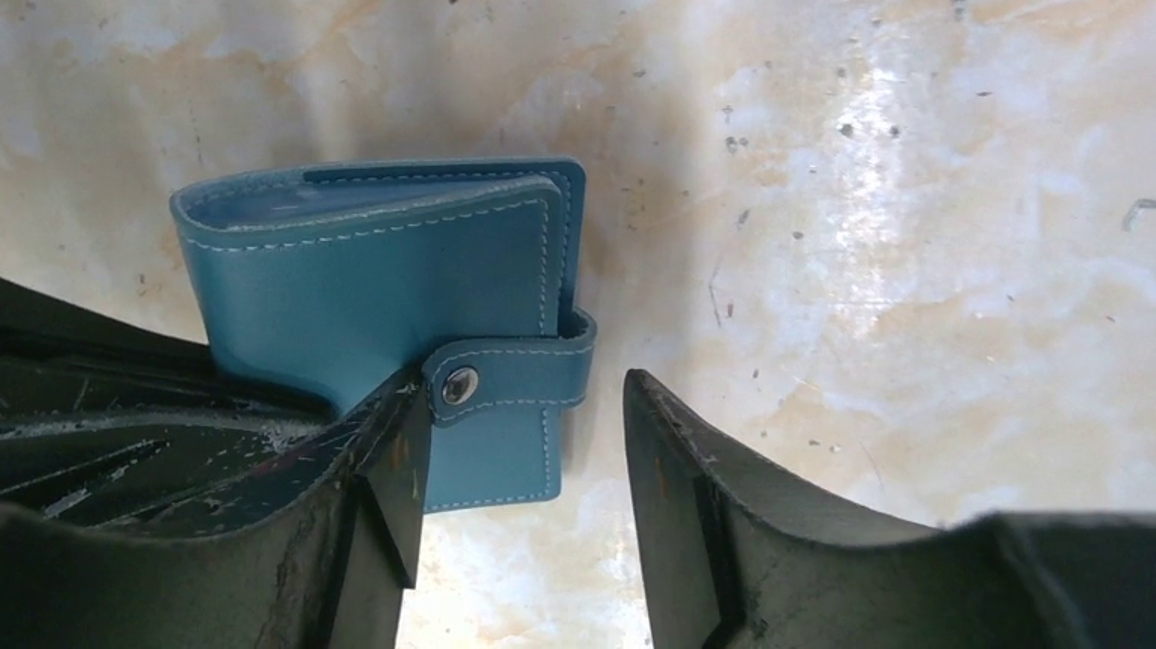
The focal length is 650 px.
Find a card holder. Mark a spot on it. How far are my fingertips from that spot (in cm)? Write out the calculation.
Where the fingertips would meet: pixel (527, 382), depth: about 14.9 cm
Card holder: pixel (373, 265), depth: about 12.9 cm
Forward = object depth - fingertip depth = 12.9 - 14.9 = -2.0 cm
Right of the fingertips: about -3.0 cm
Down from the fingertips: about -2.6 cm
Straight-line distance = sqrt(forward^2 + right^2 + down^2) = sqrt((-2.0)^2 + (-3.0)^2 + (-2.6)^2) = 4.4 cm
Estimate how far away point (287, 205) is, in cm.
12.6
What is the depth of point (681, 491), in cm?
8.9
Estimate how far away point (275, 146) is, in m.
0.17
